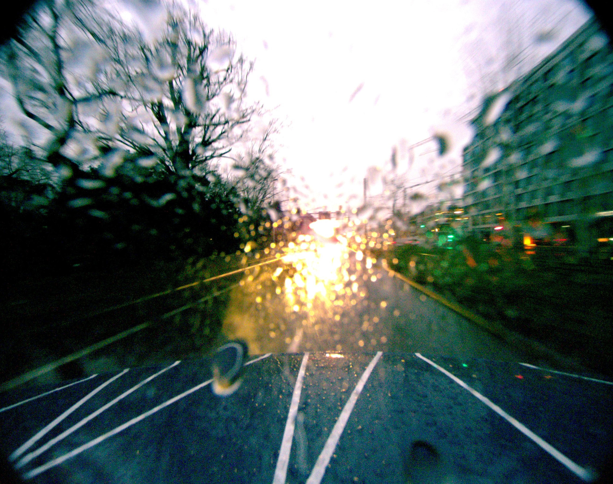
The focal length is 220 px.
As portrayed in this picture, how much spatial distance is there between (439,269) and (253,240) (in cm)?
1532

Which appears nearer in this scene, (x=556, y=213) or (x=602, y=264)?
(x=602, y=264)

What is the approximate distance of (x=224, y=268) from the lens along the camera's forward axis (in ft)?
41.9

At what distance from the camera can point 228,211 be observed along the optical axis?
19.8m

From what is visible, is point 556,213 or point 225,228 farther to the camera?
point 556,213

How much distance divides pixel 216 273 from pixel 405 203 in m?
13.0

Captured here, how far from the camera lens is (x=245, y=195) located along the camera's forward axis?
22.7 meters

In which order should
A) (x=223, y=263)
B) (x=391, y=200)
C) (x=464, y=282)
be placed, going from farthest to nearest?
(x=391, y=200), (x=223, y=263), (x=464, y=282)

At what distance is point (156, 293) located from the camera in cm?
748

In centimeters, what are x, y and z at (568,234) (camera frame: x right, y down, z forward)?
(4336, -169, 3581)

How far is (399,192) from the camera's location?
1494 centimetres

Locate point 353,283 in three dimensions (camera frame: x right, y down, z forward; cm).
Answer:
(173, 148, 809)

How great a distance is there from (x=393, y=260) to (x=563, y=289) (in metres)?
8.75

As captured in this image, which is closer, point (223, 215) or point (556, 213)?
point (223, 215)

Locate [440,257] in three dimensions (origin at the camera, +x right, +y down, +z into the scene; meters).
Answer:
(9.58, 0.96, 15.50)

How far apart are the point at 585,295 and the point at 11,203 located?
1464 cm

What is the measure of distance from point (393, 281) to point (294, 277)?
523 centimetres

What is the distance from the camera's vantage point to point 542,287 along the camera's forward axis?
6141 mm

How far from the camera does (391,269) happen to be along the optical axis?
10502 millimetres

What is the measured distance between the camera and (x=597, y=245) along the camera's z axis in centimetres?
3187

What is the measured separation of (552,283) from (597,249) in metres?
43.3

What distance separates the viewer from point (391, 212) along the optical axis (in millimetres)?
15095

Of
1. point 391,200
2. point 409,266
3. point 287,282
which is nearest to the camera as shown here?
point 409,266
